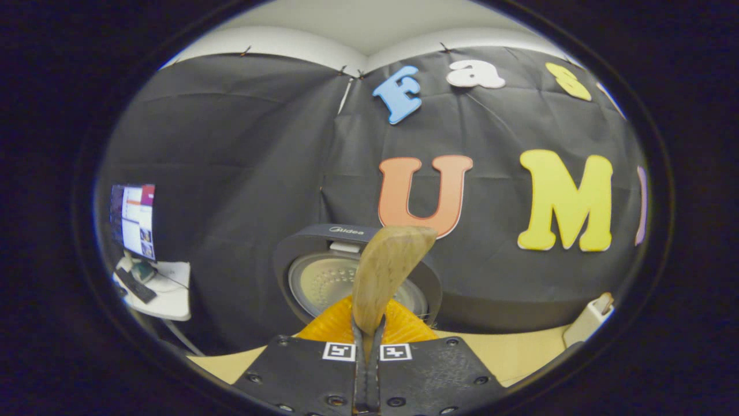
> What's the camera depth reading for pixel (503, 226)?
About 43.0 cm
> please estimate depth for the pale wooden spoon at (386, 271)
About 9.3 cm
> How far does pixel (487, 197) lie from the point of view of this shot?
About 46.8 cm
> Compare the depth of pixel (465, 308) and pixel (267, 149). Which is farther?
Pixel (267, 149)
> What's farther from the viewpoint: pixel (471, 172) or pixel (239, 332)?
Pixel (239, 332)
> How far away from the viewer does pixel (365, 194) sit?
About 74.7 cm
